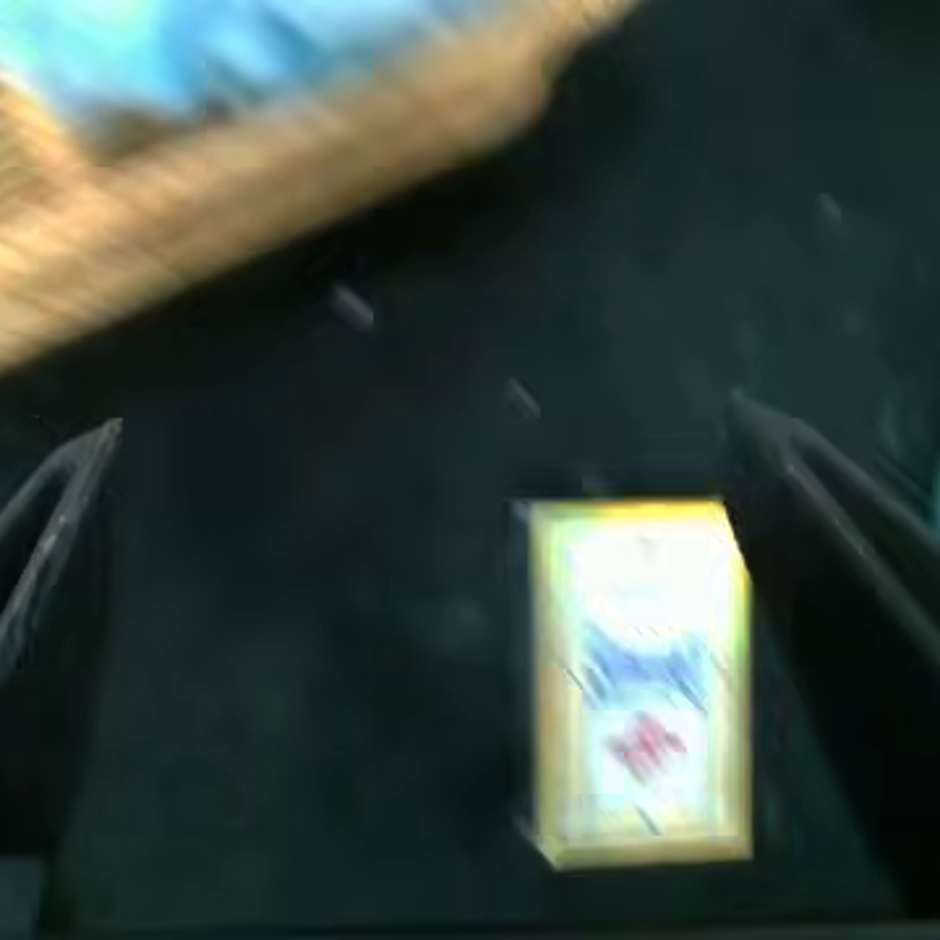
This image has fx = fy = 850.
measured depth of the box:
23.8 cm
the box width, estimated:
6.5 cm
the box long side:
10.4 cm
